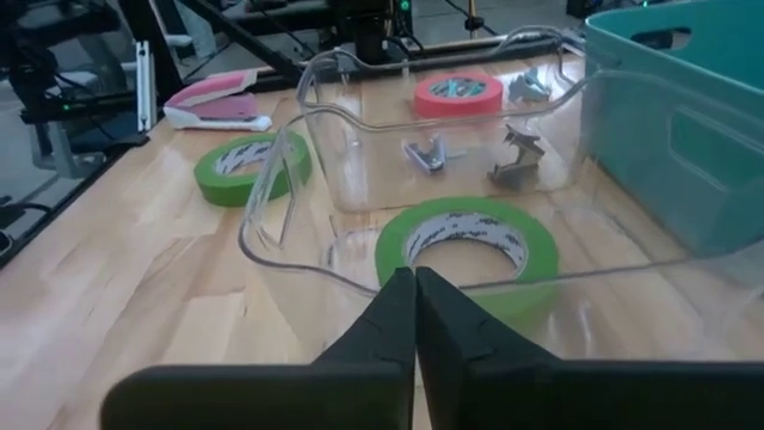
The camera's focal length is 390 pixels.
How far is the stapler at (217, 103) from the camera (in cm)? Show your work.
Actual size ≈ 7.6 cm
Endpoints: (217, 74), (217, 129)
Size in the image = 129 - 74 = 55 px
Distance from the camera = focal length × actual size / size in the image = 390 × 7.6 / 55 = 53.9 cm
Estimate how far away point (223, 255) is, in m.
0.328
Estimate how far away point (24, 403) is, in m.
0.235
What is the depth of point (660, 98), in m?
0.253
